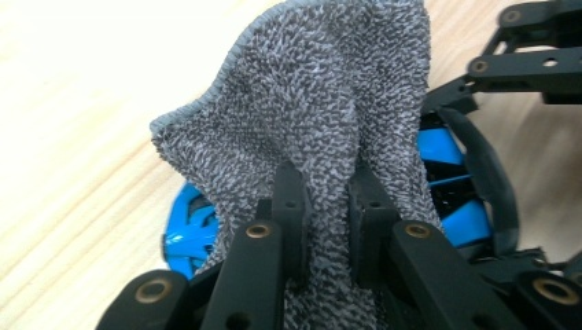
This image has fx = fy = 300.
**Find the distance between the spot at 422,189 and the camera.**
9.1 centimeters

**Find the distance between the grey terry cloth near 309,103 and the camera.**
8.7 centimeters

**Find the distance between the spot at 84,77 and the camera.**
18.3 centimeters

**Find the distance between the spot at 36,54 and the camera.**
18.9 centimeters

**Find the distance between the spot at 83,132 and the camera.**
17.1 centimeters

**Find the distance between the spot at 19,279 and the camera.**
14.4 centimeters

